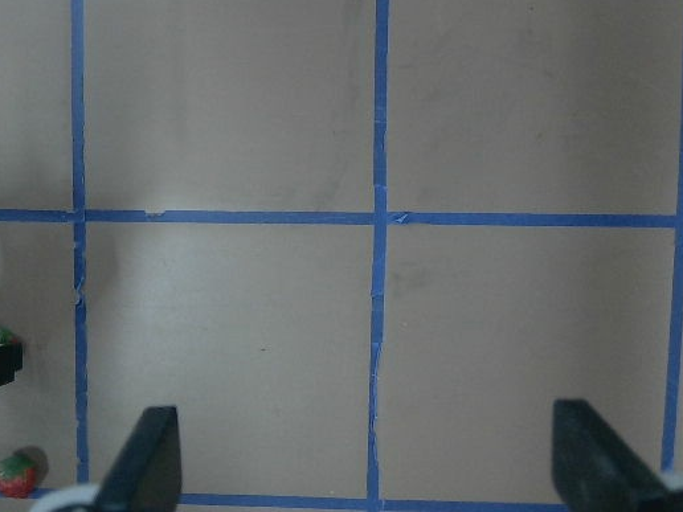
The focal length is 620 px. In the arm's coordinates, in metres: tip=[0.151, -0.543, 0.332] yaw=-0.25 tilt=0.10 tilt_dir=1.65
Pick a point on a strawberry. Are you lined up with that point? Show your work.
Strawberry: at (17, 471)
Spot straight below the gripper: (349, 264)
Gap right in the image ≈ -0.271 m
Gap up in the image ≈ -0.160 m
Image right, in the arm's axes = (cos(yaw), sin(yaw)) = (cos(-0.25), sin(-0.25)) = (0.969, -0.247)
Image up, in the arm's axes = (-sin(yaw), cos(yaw)) = (0.247, 0.969)
Move = gap right * image right + gap up * image up = -0.271 * (0.969, -0.247) + (-0.160) * (0.247, 0.969) = (-0.302, -0.088) m
New position = tip + move = (0.151, -0.543) + (-0.302, -0.088) = (-0.151, -0.631) m
Length of the move = sqrt((-0.302)^2 + (-0.088)^2) = 0.315 m
Lined up (within 0.02 m)? 0.315 >= 0.02, so no
